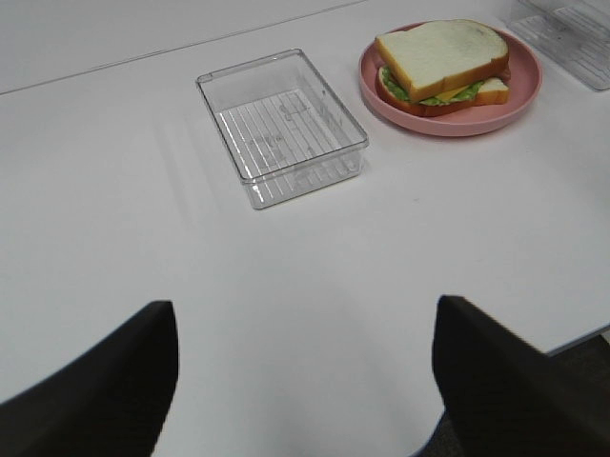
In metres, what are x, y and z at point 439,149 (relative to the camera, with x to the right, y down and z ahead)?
(0.149, -0.064, 0.515)

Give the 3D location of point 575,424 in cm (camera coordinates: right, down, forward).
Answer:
(3.8, 3.0, 6.6)

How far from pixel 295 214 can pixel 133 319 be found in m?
0.364

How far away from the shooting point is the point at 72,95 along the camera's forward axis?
61.9 centimetres

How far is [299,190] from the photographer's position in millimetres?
477

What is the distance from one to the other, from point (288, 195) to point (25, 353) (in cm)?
26.4

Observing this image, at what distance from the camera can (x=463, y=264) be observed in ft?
1.369

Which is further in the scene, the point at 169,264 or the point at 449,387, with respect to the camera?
the point at 169,264

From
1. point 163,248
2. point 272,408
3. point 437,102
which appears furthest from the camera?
point 437,102

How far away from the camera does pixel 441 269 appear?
1.362 feet

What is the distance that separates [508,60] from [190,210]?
15.45 inches

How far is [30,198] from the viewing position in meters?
0.502

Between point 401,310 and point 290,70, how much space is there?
33.3cm

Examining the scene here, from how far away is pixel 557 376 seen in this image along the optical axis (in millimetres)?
81

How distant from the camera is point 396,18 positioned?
0.697 meters

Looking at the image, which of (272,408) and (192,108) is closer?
(272,408)

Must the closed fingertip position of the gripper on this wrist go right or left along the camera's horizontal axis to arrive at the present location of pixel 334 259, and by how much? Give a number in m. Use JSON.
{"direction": "right", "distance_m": 0.028}

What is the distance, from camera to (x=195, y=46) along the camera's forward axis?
0.682m

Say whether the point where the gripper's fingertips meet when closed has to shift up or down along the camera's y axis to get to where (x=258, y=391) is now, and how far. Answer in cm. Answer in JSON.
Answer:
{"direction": "down", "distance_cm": 10.7}

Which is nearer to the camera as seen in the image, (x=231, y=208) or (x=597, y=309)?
(x=597, y=309)

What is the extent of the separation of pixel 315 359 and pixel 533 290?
0.192 metres

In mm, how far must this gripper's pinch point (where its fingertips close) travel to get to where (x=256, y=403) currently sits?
258

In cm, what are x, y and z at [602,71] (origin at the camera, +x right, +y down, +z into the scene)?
(34.4, -15.6, 54.4)

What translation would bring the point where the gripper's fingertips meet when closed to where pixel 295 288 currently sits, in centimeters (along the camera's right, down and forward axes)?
(-0.6, 3.9, 29.1)

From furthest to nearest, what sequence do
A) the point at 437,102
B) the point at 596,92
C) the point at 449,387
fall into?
1. the point at 596,92
2. the point at 437,102
3. the point at 449,387

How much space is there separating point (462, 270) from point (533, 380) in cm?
35.0

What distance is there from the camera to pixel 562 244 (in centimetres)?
42.5
